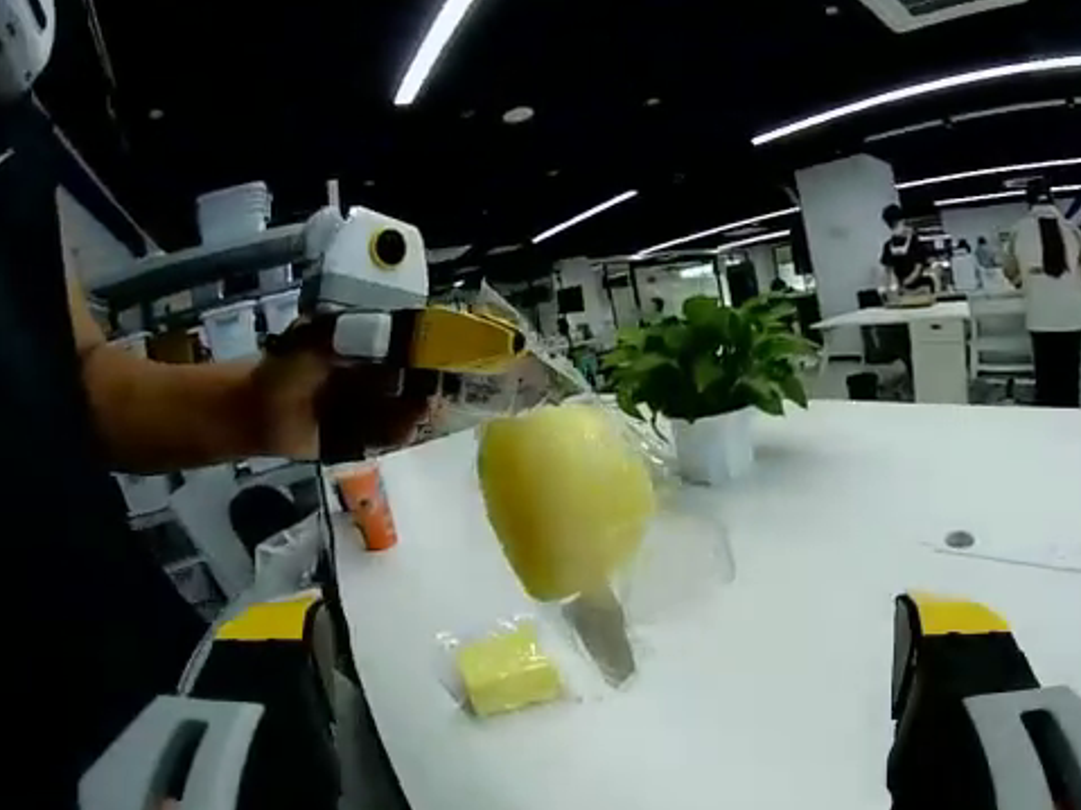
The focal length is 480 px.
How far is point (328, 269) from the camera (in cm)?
22.7
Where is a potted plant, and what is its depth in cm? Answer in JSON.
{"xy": [712, 364], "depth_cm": 72.7}
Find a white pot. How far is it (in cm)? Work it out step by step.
Location: (712, 447)
Edge pixels: (678, 455), (750, 443)
Size in the image = √((750 - 678)² + (455 - 443)²) = 73 px
Real size ≈ 12.6 cm
Depth = focal length × real size / size in the image = 480 × 12.6 / 73 = 82.8 cm
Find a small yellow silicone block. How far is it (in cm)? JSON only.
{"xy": [506, 673], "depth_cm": 36.3}
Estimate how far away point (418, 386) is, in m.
0.234
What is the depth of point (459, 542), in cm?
76.7
